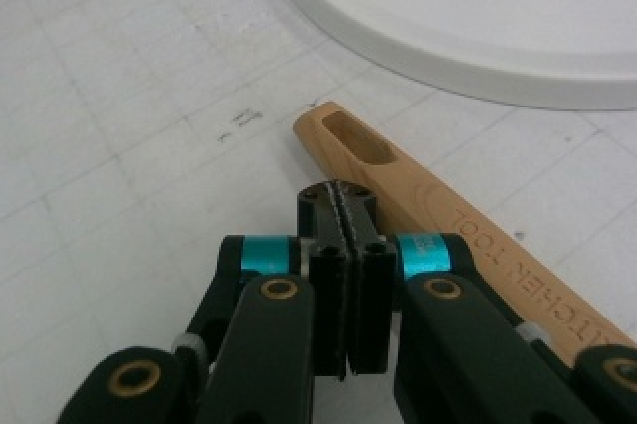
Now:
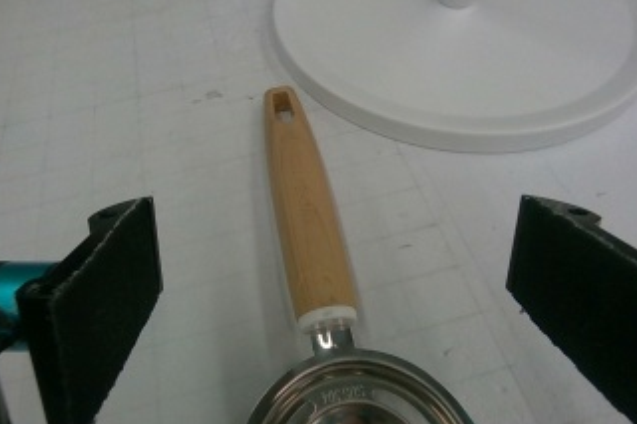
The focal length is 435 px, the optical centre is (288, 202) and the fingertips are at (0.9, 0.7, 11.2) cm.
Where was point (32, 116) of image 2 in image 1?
out of view
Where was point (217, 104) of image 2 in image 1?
[264, 131]
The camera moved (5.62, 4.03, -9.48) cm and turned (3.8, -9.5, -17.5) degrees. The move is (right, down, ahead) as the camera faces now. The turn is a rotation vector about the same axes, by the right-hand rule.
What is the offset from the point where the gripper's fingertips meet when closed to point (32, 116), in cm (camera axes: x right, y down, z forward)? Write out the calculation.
Match in image 1: out of view, so can't triangulate
Depth by eye ≈ 23.3 cm
Right of the camera = (x - centre x) * depth / focal length = (32 - 288) * 23.3 / 435 = -13.7 cm
Down from the camera = (y - centre y) * depth / focal length = (116 - 202) * 23.3 / 435 = -4.6 cm
Offset = (right, down, depth) - fingertips = (-13.7, -4.6, 23.3) - (0.9, 0.7, 11.2) = (-14.6, -5.3, 12.1) cm
If I closed now, would that point be between the fingertips? no
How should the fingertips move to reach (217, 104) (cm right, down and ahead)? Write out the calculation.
Match in image 1: (264, 131)
Lens distortion: small
With the camera's turn undone = (264, 131) rotated by (-3.8, 9.5, 17.5) degrees = (353, 167)
Disparity in x = 353 - 217 = 136 px
Pixels from centre = 353 - 288 = 65 px
Depth = (focal length * move right - pixels from centre * move ahead) / disparity = (435 * 5.62 - 65 * (-9.48)) / 136 = (2444.7 - (-616.2)) / 136 = 3060.9 / 136 = 22.5 cm
Right of the camera = (x - centre x) * depth / focal length = (217 - 288) * 22.5 / 435 = -3.7 cm
Down from the camera = (y - centre y) * depth / focal length = (104 - 202) * 22.5 / 435 = -5.1 cm
Offset = (right, down, depth) - fingertips = (-3.7, -5.1, 22.5) - (0.9, 0.7, 11.2) = (-4.6, -5.8, 11.3) cm
If I closed now, would that point be between the fingertips? no
